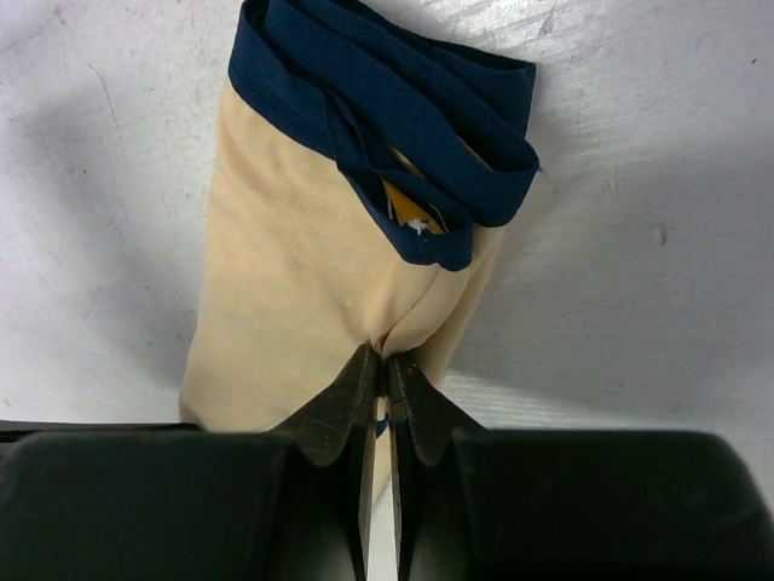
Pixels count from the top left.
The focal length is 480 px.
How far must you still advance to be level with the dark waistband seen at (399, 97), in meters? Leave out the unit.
0.016
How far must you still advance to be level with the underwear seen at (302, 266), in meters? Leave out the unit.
0.019
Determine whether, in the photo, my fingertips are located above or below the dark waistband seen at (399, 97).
below
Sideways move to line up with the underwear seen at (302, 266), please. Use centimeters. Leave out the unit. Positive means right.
-2.2
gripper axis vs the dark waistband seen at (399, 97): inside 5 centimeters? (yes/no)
no
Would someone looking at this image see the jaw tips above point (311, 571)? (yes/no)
yes
